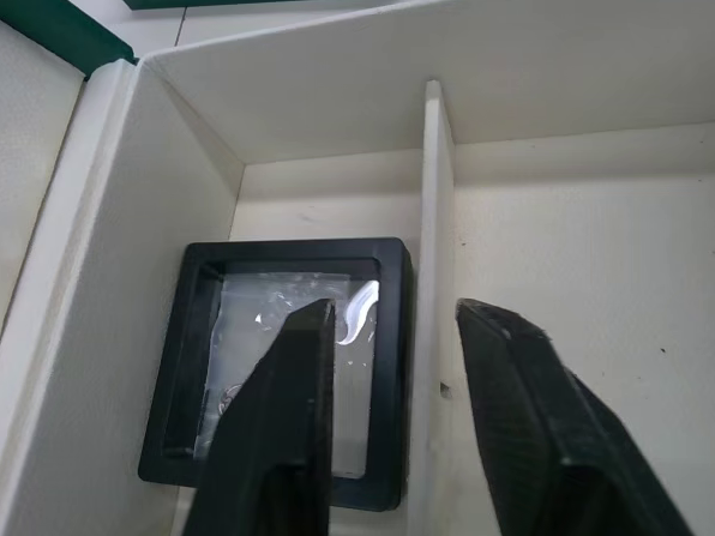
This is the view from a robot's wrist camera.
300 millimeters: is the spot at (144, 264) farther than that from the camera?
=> no
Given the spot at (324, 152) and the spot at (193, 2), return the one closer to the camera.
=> the spot at (324, 152)
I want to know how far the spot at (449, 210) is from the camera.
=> 129 millimeters
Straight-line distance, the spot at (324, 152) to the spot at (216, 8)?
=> 124 millimeters
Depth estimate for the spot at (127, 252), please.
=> 124 millimeters
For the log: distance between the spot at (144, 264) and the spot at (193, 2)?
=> 162 millimeters
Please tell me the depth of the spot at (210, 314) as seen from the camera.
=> 141 millimeters
